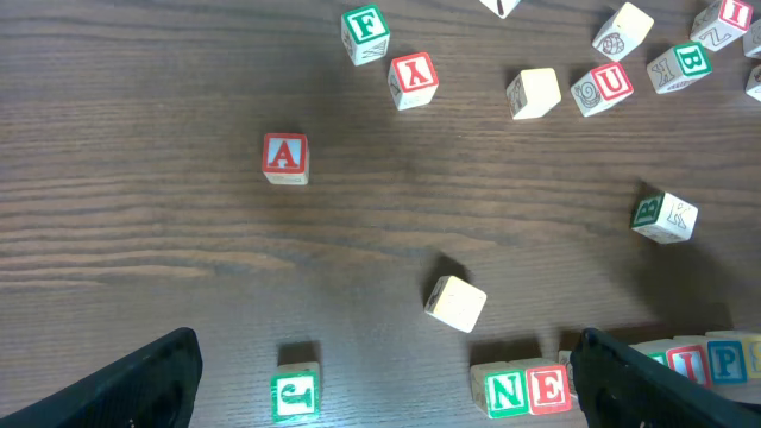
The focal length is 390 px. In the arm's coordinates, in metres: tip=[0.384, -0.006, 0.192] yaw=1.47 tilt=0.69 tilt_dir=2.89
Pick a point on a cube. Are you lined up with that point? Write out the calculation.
Cube: at (365, 33)
Where the gripper would land if lowered straight down: (347, 317)
Offset right in the picture ≈ 0.005 m
Offset up in the picture ≈ 0.216 m
Picture right, in the arm's axes = (cos(yaw), sin(yaw)) = (cos(1.47), sin(1.47)) = (0.101, 0.995)
Picture up, in the arm's axes = (-sin(yaw), cos(yaw)) = (-0.995, 0.101)
Move = offset right · picture right + offset up · picture up = 0.005 · (0.101, 0.995) + 0.216 · (-0.995, 0.101) = (-0.214, 0.027) m
Target = tip + move = (0.384, -0.006) + (-0.214, 0.027) = (0.170, 0.021) m
Distance to move = √((-0.214)² + 0.027²) = 0.216 m
Lined up (within 0.02 m)? 0.216 ≥ 0.02, so no
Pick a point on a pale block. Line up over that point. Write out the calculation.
Pale block: at (535, 88)
Where the gripper would land if lowered straight down: (347, 317)
Offset right in the picture ≈ 0.143 m
Offset up in the picture ≈ 0.179 m
Picture right, in the arm's axes = (cos(yaw), sin(yaw)) = (cos(1.47), sin(1.47)) = (0.101, 0.995)
Picture up, in the arm's axes = (-sin(yaw), cos(yaw)) = (-0.995, 0.101)
Move = offset right · picture right + offset up · picture up = 0.143 · (0.101, 0.995) + 0.179 · (-0.995, 0.101) = (-0.164, 0.160) m
Target = tip + move = (0.384, -0.006) + (-0.164, 0.160) = (0.220, 0.154) m
Distance to move = √((-0.164)² + 0.160²) = 0.229 m
Lined up before moving (within 0.02 m)? 0.229 ≥ 0.02, so no
